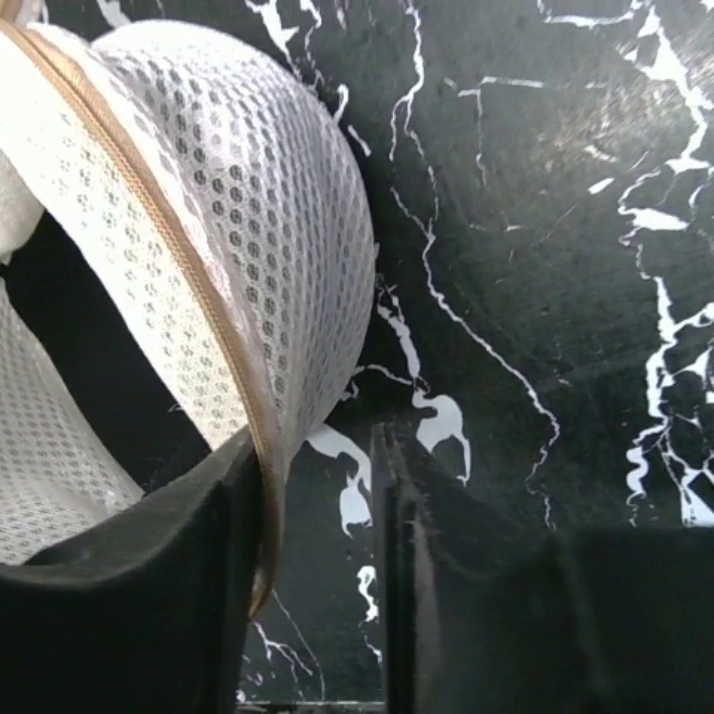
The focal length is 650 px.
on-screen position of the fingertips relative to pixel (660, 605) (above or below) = above
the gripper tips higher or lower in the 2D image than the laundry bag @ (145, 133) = lower
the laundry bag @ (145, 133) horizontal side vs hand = left
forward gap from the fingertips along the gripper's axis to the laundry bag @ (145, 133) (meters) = 0.029
